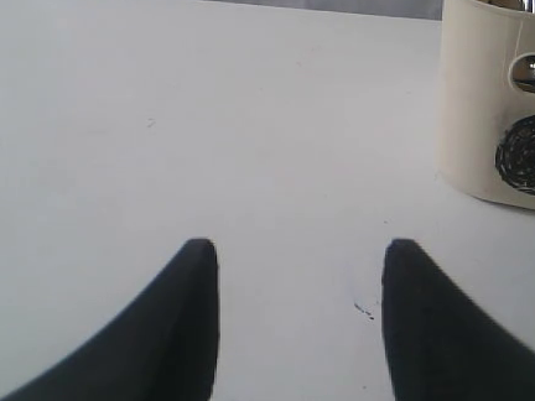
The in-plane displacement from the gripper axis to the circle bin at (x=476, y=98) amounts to 12.6 cm right and 6.3 cm down.
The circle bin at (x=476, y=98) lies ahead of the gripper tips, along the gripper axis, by 30.1 cm.
